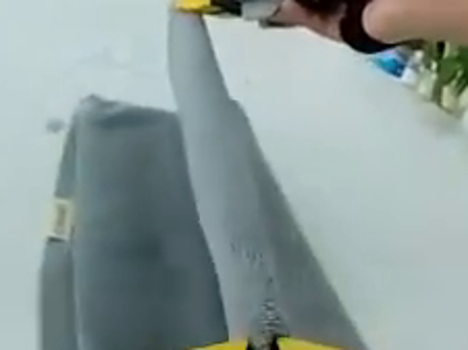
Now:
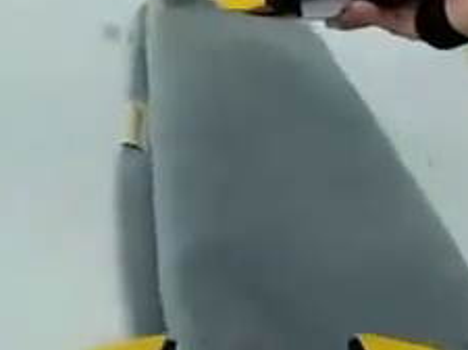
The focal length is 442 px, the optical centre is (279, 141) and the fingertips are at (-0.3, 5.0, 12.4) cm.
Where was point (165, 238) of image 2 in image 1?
[85, 319]
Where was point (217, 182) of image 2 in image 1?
[135, 248]
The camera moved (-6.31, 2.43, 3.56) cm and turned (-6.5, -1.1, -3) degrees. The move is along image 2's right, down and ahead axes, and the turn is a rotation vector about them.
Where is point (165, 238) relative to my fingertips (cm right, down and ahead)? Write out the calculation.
Same point in image 1: (85, 319)
Lens distortion: too large to triangulate
Depth ≈ 17.6 cm
Right of the camera ≈ -4.7 cm
Down from the camera ≈ 4.0 cm
From the fingertips = (right, down, depth) - fingertips = (-4.7, 4.0, 17.6) - (-0.3, 5.0, 12.4) = (-4.4, -1.0, 5.2) cm
Would closing now pinch that exact spot? no
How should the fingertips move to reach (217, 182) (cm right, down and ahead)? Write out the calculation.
Same point in image 1: (135, 248)
Lens distortion: too large to triangulate
Depth ≈ 20.7 cm
Right of the camera = (x - centre x) · depth / focal length = (217 - 279) · 20.7 / 442 = -2.9 cm
Down from the camera = (y - centre y) · depth / focal length = (182 - 141) · 20.7 / 442 = 1.9 cm
From the fingertips = (right, down, depth) - fingertips = (-2.9, 1.9, 20.7) - (-0.3, 5.0, 12.4) = (-2.6, -3.1, 8.3) cm
Would closing now pinch that exact spot? no
